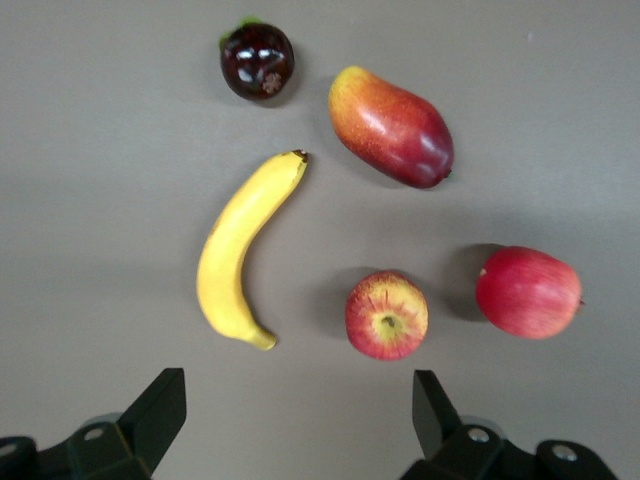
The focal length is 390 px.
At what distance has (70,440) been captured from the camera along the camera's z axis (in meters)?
0.103

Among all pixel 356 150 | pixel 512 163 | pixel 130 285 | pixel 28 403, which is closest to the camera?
pixel 356 150

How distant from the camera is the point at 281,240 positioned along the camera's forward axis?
0.374m

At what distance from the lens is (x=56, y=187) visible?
375 mm

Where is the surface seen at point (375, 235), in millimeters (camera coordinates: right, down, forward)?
(50, -8, 369)

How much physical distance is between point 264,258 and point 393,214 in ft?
0.429

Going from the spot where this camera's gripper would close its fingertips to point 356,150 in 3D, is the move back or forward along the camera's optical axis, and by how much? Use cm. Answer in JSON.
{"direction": "forward", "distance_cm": 15.8}

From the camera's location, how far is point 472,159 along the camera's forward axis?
0.353 m

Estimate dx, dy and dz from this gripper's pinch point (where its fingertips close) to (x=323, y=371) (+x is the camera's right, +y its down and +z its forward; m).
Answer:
(0.011, 0.067, 0.229)

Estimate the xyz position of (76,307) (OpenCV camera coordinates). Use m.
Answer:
(-0.253, 0.065, 0.394)

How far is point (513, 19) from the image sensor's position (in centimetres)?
33.3

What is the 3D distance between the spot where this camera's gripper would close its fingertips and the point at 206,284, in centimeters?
20.6

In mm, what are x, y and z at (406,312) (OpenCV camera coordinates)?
(67, 55, 312)

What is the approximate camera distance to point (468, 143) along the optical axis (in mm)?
351

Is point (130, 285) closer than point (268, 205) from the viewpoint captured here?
No

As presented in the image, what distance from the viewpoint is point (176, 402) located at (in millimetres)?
143

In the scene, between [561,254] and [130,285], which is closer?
[561,254]

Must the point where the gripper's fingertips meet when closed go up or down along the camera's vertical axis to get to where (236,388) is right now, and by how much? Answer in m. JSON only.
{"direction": "down", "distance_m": 0.087}

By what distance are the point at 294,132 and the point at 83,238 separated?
0.234 meters

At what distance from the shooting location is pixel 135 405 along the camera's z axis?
0.396ft

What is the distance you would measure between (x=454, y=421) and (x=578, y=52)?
0.360m

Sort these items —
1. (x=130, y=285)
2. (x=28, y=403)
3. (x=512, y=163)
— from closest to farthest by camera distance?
(x=512, y=163) < (x=130, y=285) < (x=28, y=403)

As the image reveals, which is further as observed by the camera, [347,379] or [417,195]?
[347,379]

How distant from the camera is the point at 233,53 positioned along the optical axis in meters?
0.304

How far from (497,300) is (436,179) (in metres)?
0.110

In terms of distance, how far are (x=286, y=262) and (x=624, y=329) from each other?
1.092 feet

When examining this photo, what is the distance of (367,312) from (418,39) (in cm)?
24.2
